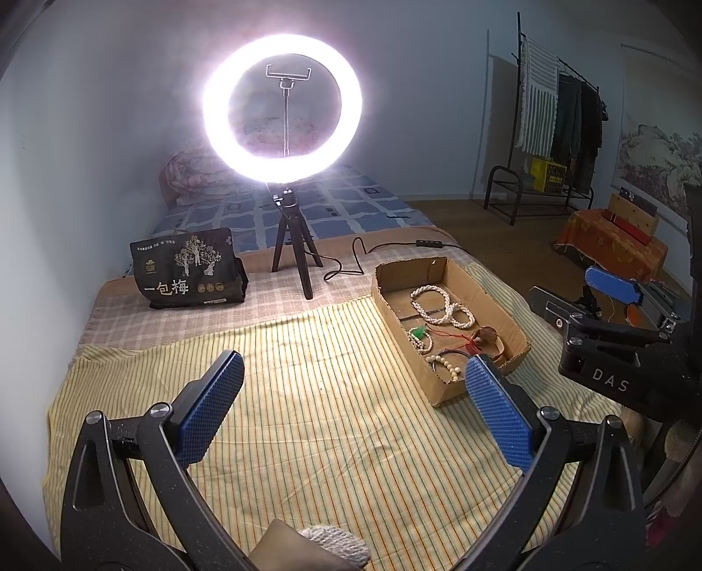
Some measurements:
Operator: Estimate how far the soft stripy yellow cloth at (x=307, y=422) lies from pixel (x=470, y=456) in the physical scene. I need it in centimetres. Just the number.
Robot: 21.0
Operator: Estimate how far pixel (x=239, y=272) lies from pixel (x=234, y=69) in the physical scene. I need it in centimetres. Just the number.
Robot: 36.2
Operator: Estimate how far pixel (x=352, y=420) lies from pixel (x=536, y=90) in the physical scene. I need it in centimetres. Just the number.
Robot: 226.2
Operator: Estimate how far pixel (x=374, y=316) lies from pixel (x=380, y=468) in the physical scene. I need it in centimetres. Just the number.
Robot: 26.1
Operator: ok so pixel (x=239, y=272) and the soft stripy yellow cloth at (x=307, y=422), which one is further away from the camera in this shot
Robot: pixel (x=239, y=272)
